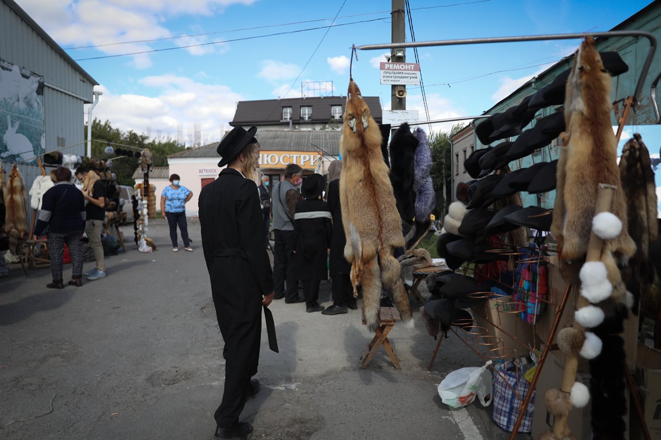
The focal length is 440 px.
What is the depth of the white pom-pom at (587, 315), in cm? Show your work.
Edge pixels: (574, 316), (604, 316)
True span ≈ 14.5 cm
Apparent span = 604 − 574 = 30 px
Depth = focal length × true span ÷ apparent span = 440 × 14.5 ÷ 30 = 212.7 cm
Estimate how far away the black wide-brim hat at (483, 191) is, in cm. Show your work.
Edge pixels: (468, 208), (503, 174)
True span ≈ 36.9 cm
Apparent span = √((503 − 468)² + (208 − 174)²) = 49 px
Depth = focal length × true span ÷ apparent span = 440 × 36.9 ÷ 49 = 331.3 cm
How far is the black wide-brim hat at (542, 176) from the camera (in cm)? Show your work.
Edge pixels: (547, 162), (547, 192)
True span ≈ 17.1 cm
Apparent span = 192 − 162 = 30 px
Depth = focal length × true span ÷ apparent span = 440 × 17.1 ÷ 30 = 250.8 cm
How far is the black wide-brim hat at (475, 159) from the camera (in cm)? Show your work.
Edge pixels: (487, 147), (473, 178)
True span ≈ 30.0 cm
Apparent span = √((487 − 473)² + (178 − 147)²) = 34 px
Depth = focal length × true span ÷ apparent span = 440 × 30.0 ÷ 34 = 388.2 cm
